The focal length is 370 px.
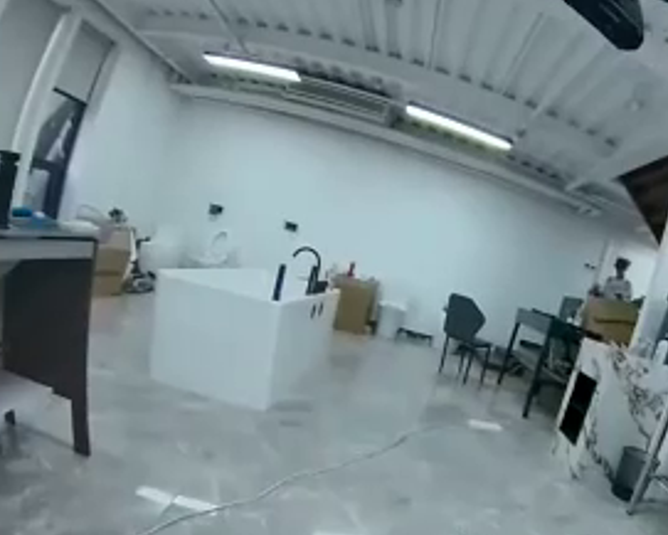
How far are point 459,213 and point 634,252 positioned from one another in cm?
257.5

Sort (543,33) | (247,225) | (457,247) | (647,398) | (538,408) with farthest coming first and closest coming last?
(247,225) → (457,247) → (538,408) → (543,33) → (647,398)

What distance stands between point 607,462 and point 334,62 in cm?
407.5

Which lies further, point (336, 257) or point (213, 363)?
point (336, 257)

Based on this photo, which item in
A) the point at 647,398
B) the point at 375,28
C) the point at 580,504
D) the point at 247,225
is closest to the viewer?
the point at 580,504

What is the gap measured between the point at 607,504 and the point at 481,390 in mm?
1748

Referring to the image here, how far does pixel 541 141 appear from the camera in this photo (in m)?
3.72

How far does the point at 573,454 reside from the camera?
1.53m

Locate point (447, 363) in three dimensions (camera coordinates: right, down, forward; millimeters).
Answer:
(1148, 1003, 3748)

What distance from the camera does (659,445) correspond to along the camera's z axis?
1.08 metres

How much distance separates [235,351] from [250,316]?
0.625 ft

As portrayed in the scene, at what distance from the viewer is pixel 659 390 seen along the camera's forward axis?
1.36m

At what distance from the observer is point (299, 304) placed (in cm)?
220.1

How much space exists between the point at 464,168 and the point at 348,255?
182.4 cm

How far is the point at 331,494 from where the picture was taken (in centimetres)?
125.1

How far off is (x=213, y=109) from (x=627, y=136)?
16.279 ft

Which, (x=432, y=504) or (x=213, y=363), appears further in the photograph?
(x=213, y=363)

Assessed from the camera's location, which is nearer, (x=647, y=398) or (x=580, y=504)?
(x=580, y=504)

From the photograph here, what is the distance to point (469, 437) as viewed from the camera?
1.89m

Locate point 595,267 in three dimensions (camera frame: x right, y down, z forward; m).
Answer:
(3.426, -0.157, 4.225)

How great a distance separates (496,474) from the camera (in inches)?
58.22

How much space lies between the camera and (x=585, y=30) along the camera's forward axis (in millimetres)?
1835

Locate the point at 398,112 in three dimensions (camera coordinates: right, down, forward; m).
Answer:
(0.665, -1.899, 4.599)
